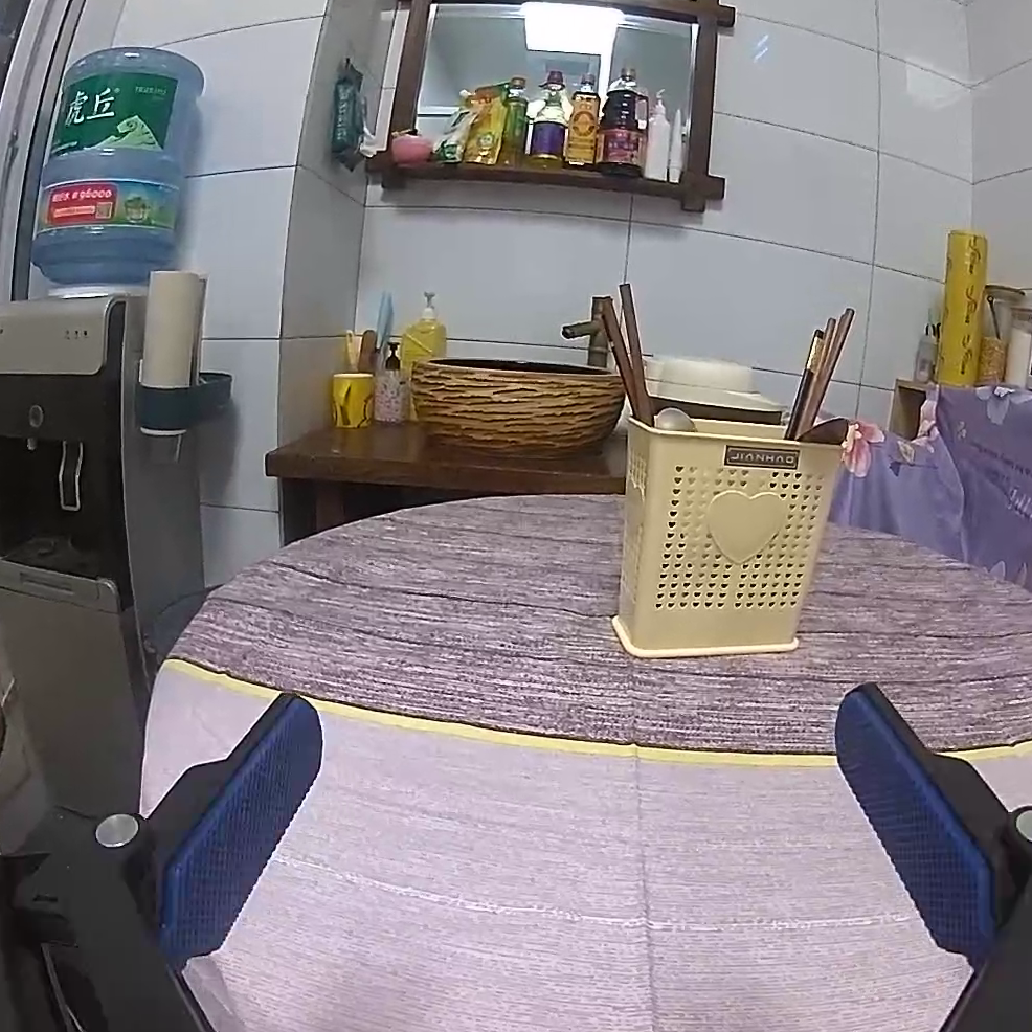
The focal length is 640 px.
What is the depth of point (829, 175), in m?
1.300
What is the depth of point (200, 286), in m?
0.766
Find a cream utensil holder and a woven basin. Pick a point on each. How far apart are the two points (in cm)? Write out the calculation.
Cream utensil holder: at (730, 542), depth ~ 41.4 cm
Woven basin: at (517, 403), depth ~ 98.7 cm
Gap in the image plane ~ 27.0 cm
Depth gap = 98.7 - 41.4 = 57.3 cm
Straight-line distance = sqrt(gap in the image plane**2 + depth gap**2) = sqrt(27.0**2 + 57.3**2) = 63.3 cm
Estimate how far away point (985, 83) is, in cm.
115.0
